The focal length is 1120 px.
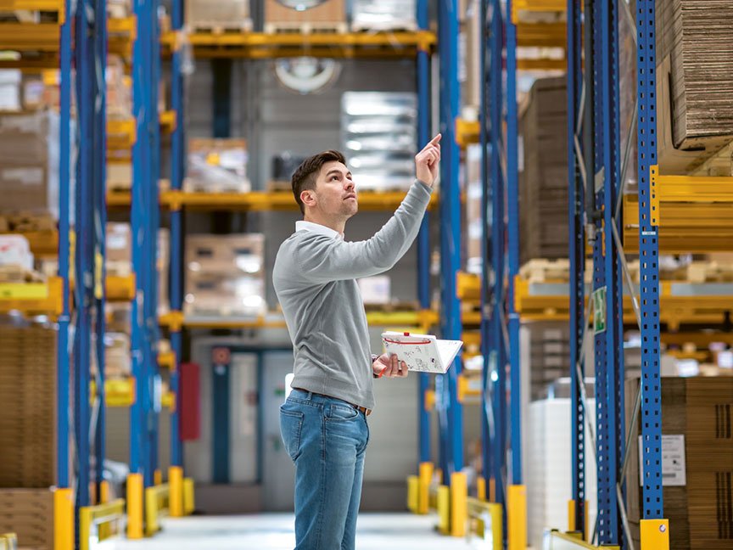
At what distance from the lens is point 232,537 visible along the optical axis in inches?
405

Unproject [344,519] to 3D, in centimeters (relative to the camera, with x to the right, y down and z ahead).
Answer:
(-7, 73, 336)

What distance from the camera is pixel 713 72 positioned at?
15.1 feet

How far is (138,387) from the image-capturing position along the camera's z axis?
11094 mm

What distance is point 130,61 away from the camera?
12.1 metres

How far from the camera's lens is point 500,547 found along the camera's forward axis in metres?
7.93

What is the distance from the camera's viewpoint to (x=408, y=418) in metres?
13.9

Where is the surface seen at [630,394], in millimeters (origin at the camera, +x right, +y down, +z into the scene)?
(1241, 560, 5250)

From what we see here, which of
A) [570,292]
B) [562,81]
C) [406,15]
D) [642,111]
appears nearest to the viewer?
[642,111]

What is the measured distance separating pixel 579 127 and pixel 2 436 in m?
4.40

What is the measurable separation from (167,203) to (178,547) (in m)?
4.99

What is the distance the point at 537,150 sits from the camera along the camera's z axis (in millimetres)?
7352

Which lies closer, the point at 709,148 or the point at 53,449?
the point at 709,148

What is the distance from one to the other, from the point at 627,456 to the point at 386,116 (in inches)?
345

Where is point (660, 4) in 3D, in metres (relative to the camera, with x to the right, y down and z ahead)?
(1.32, -1.21, 5.02)

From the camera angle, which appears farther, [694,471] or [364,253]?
[694,471]

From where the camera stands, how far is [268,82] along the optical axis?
14453 mm

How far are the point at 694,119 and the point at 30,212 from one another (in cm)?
526

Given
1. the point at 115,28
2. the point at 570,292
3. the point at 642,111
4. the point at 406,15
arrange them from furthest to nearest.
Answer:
the point at 406,15 > the point at 115,28 > the point at 570,292 > the point at 642,111

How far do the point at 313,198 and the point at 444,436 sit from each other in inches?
345

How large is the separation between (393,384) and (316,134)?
11.0 ft

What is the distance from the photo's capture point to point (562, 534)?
18.8 feet
